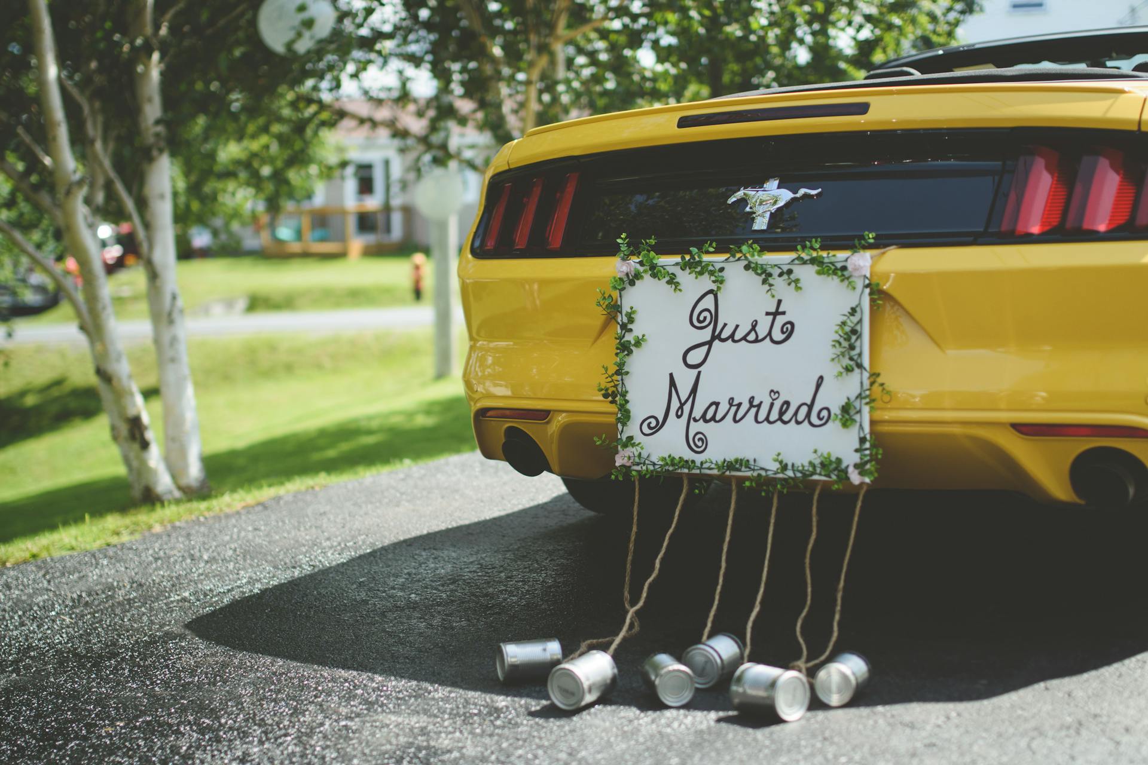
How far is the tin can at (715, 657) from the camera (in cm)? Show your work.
Endpoints: (691, 671), (740, 643)
Actual span ≈ 15.5 cm
Span in pixels = √((740 − 691)² + (671 − 643)²) = 56 px
Focal length ≈ 1030 px
Distance from the camera = focal length × actual span ÷ span in pixels = 1030 × 15.5 ÷ 56 = 285.1 cm
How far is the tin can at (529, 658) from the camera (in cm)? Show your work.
Endpoints: (496, 663), (562, 658)
Actual span ≈ 18.9 cm
Span in pixels = √((562 − 496)² + (663 − 658)²) = 66 px
Distance from the camera = focal length × actual span ÷ span in pixels = 1030 × 18.9 ÷ 66 = 295.0 cm
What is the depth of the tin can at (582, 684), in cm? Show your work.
Endpoints: (549, 695), (615, 665)
Actual span ≈ 19.2 cm
Span in pixels = √((615 − 549)² + (695 − 665)²) = 72 px
Distance from the camera = focal length × actual span ÷ span in pixels = 1030 × 19.2 ÷ 72 = 274.7 cm
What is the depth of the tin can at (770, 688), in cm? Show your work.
Endpoints: (731, 680), (809, 702)
Actual span ≈ 20.5 cm
Span in pixels = √((809 − 731)² + (702 − 680)²) = 81 px
Distance from the camera = focal length × actual span ÷ span in pixels = 1030 × 20.5 ÷ 81 = 260.7 cm
